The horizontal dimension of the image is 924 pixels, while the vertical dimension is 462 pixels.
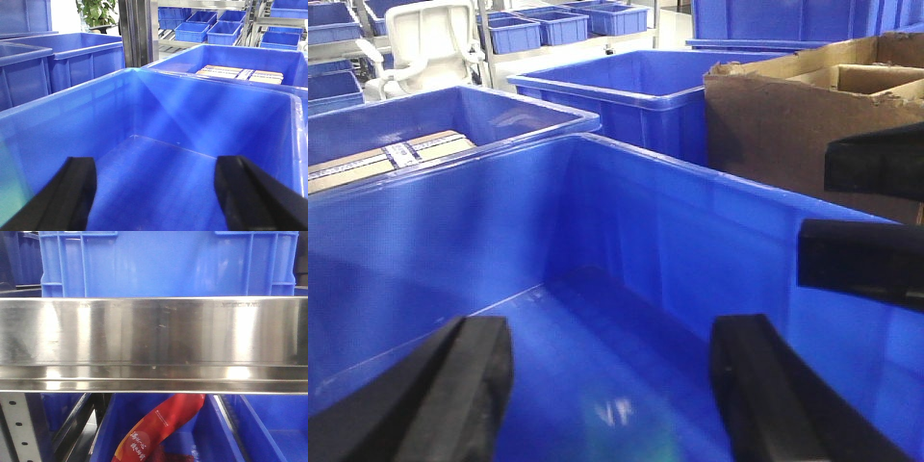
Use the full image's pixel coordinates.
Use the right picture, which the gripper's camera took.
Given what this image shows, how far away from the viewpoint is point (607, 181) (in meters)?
0.47

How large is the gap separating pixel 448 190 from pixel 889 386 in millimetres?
371

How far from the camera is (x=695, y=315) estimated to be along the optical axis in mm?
427

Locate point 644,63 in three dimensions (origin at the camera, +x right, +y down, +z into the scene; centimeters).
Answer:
(9.1, -31.3, 101.5)

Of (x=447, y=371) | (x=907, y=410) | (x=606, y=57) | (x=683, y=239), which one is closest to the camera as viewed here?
(x=447, y=371)

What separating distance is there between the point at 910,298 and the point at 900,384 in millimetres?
137

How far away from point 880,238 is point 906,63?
2.405ft

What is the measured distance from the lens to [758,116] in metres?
0.55

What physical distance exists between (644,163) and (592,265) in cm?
17.6

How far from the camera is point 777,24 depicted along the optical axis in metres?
0.93

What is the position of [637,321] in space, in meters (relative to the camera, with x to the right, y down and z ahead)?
(0.033, 0.108, 0.458)

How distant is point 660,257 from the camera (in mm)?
443

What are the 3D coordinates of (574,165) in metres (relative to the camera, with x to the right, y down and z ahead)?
(-0.030, -0.047, 0.508)

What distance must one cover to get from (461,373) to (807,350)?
0.29 m

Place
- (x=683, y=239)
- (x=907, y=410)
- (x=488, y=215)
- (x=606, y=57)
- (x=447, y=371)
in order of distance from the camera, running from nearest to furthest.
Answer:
(x=447, y=371), (x=907, y=410), (x=683, y=239), (x=488, y=215), (x=606, y=57)

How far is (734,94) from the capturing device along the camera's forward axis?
57.3cm

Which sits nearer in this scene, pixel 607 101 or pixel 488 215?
pixel 488 215

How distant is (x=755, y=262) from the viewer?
342mm

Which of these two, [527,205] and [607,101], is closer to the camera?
[527,205]

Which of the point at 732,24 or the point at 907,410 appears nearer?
the point at 907,410

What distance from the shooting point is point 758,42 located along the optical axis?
975 mm

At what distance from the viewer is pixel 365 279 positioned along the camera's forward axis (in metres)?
0.43

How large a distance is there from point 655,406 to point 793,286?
142 millimetres
